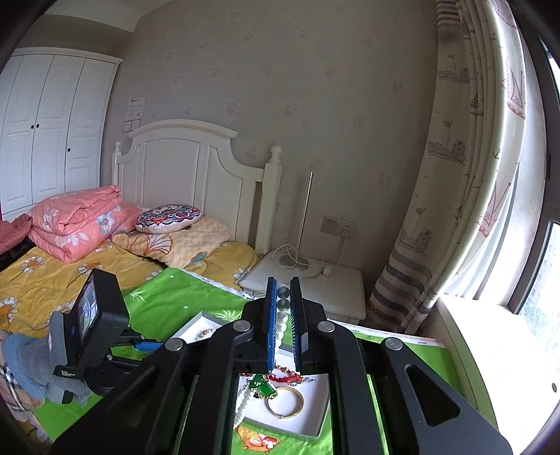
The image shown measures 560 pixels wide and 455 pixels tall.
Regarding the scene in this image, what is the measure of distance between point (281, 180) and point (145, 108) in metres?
1.319

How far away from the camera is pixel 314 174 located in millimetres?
1052

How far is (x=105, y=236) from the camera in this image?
89.5 centimetres

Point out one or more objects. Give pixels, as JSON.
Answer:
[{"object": "green pendant", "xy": [266, 389]}, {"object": "white pearl necklace", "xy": [281, 321]}]

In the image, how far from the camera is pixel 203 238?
1024mm

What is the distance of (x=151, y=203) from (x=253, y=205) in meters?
0.829

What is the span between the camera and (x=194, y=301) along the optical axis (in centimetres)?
47.3

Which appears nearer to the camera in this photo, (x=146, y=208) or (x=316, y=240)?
(x=316, y=240)

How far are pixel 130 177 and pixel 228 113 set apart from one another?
0.982 metres

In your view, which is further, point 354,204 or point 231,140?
point 231,140

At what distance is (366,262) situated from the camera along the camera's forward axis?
1093mm

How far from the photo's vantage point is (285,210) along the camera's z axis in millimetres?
1143

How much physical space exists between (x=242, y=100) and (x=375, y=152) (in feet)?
2.542

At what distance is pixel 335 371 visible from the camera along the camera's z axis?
5.5cm

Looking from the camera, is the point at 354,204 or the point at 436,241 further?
the point at 354,204

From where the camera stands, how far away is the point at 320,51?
858mm

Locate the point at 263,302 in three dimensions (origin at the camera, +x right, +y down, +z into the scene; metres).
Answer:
(-0.008, 0.032, 0.094)

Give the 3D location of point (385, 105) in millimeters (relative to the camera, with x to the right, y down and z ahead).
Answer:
(520, -629, 851)
